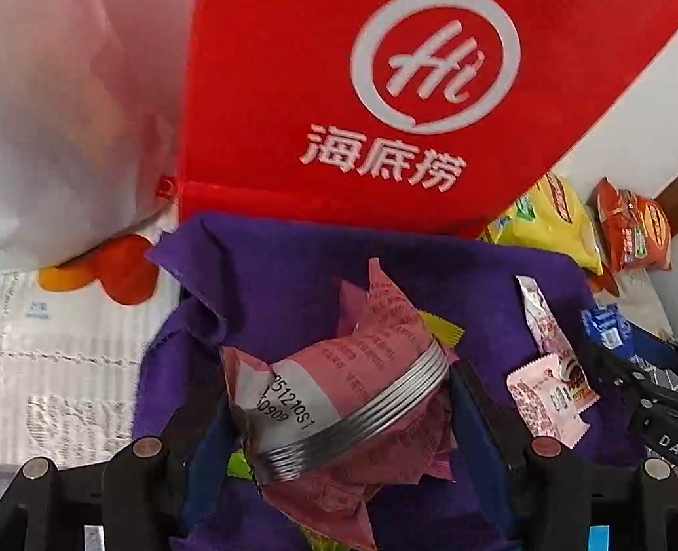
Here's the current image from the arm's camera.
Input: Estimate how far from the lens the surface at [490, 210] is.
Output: The z-distance from the camera to the surface at [490, 210] is 0.265 m.
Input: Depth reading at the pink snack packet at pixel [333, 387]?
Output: The estimated depth of the pink snack packet at pixel [333, 387] from the camera is 0.098 m.
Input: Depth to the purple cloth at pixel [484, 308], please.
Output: The distance from the camera to the purple cloth at pixel [484, 308] comes out to 0.289 m.
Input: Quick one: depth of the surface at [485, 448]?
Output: The distance from the camera to the surface at [485, 448] comes out to 0.079 m.
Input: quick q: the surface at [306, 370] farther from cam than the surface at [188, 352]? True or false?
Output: False.
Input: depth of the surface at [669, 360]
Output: From where the picture was taken, the surface at [669, 360] is about 0.203 m away.
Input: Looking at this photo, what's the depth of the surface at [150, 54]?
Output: Measured from the camera, the surface at [150, 54] is 0.217 m away.
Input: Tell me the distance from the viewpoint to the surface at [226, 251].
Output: The distance between the lens and the surface at [226, 251] is 0.233 m.
